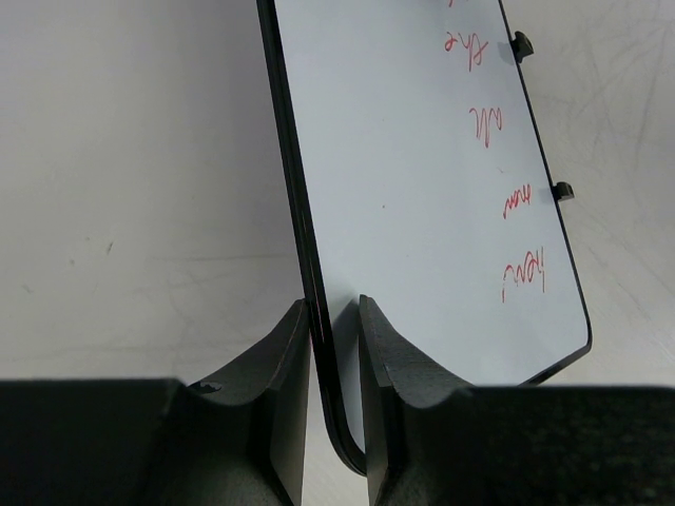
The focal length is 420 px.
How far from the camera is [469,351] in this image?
20.8 cm

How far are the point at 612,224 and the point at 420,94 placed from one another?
0.28 meters

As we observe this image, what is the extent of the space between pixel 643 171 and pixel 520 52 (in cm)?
19.6

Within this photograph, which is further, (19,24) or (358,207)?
(19,24)

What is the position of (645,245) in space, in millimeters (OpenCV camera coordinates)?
(292, -14, 390)

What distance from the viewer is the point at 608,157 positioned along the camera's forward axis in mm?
401

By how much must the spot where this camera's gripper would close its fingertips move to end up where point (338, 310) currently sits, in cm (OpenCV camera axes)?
(0.1, 0.2, 0.5)

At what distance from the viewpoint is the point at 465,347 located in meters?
0.21

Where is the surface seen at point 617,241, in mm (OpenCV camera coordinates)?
(261, -17, 385)

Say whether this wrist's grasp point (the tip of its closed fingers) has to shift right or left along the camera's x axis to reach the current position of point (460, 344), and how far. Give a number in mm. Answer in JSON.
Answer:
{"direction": "right", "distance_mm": 61}

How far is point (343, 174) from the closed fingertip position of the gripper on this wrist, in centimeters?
5.9

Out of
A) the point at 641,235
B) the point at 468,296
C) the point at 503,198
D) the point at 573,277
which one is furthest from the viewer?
the point at 641,235

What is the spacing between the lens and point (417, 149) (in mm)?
213

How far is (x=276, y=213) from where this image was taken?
34.1cm

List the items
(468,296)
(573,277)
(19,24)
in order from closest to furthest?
(468,296), (573,277), (19,24)

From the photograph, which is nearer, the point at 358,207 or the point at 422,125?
the point at 358,207

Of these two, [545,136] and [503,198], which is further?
[545,136]

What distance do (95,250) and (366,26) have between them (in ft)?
0.82

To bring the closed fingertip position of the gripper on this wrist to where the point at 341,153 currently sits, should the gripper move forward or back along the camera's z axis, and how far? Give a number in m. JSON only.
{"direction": "forward", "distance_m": 0.027}

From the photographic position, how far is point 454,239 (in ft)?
0.71

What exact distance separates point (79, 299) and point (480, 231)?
0.938 feet

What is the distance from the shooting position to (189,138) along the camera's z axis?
339 millimetres

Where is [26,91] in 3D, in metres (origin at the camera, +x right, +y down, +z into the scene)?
(-0.248, -0.134, 0.324)

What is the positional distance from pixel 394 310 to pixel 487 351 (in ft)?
0.24

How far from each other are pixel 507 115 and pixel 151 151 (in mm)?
275

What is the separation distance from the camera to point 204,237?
12.91 inches

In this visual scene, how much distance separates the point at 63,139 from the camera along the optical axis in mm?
322
